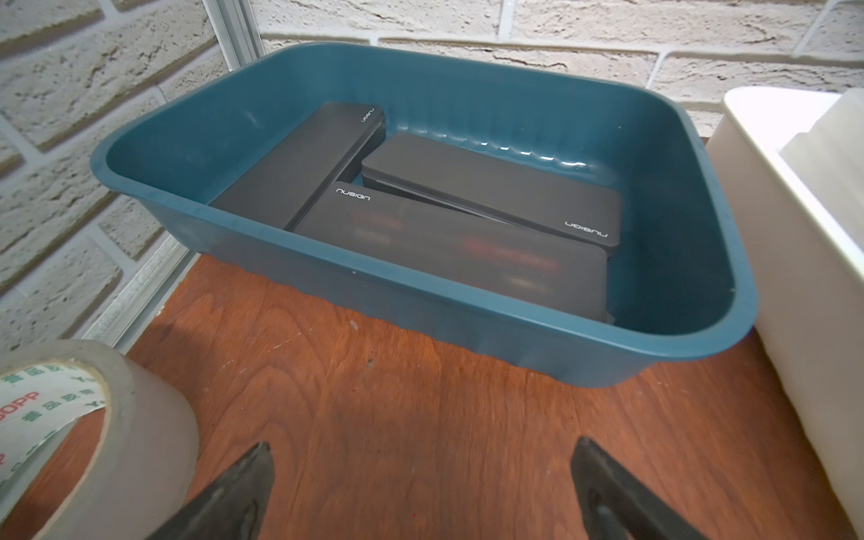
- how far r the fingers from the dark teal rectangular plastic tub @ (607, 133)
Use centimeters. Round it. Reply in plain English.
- It's 29 centimetres.
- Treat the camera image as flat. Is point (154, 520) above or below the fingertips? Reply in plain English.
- Point (154, 520) appears below the fingertips in the camera image.
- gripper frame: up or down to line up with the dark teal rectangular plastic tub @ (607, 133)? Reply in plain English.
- Move up.
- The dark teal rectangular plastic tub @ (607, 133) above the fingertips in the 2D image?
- Yes.
